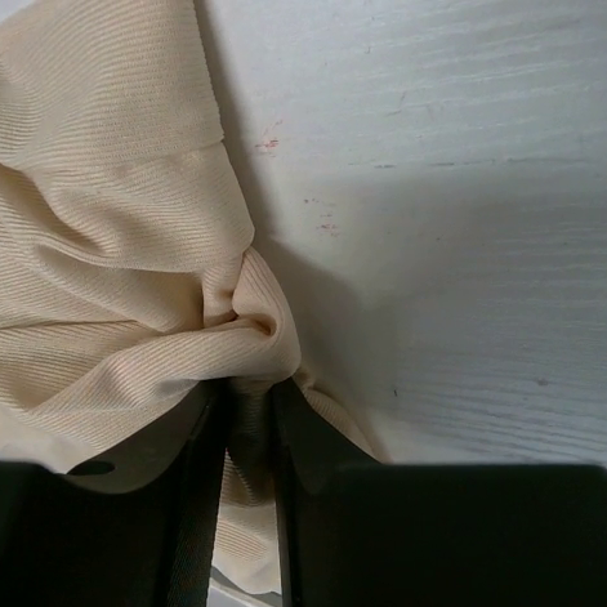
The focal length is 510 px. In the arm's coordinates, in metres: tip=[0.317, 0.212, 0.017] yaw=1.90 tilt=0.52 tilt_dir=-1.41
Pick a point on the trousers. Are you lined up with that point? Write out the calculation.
Trousers: at (53, 258)
Going straight down, the gripper lands at: (264, 353)
Gap right in the image ≈ -0.051 m
Gap up in the image ≈ 0.032 m
Image right, in the arm's axes = (cos(yaw), sin(yaw)) = (cos(1.90), sin(1.90)) = (-0.323, 0.946)
Image up, in the arm's axes = (-sin(yaw), cos(yaw)) = (-0.946, -0.323)
Move = gap right × image right + gap up × image up = -0.051 × (-0.323, 0.946) + 0.032 × (-0.946, -0.323) = (-0.014, -0.059) m
Target = tip + move = (0.317, 0.212) + (-0.014, -0.059) = (0.303, 0.153) m
Length of the move = √((-0.014)² + (-0.059)²) = 0.061 m
Lined up (within 0.02 m)? 0.061 ≥ 0.02, so no
